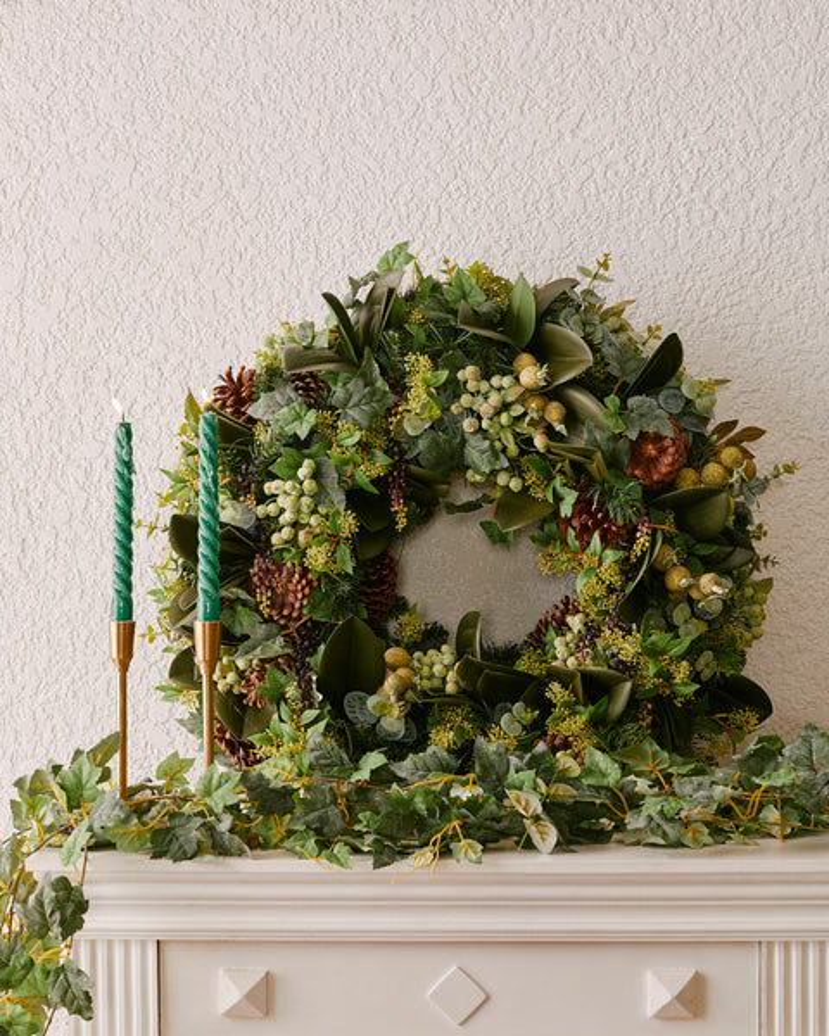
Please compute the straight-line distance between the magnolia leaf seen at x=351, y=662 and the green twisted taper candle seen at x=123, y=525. Approx. 31 cm
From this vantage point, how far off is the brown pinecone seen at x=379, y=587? Approx. 167 cm
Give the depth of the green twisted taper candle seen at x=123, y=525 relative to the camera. Approx. 151 cm
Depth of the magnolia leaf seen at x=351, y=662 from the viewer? Approx. 163 cm
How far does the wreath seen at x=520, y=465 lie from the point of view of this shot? Approx. 166 cm
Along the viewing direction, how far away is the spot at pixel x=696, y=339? Approx. 182 cm
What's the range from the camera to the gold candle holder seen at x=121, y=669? Approx. 152 cm
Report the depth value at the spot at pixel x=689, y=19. Approx. 182 cm
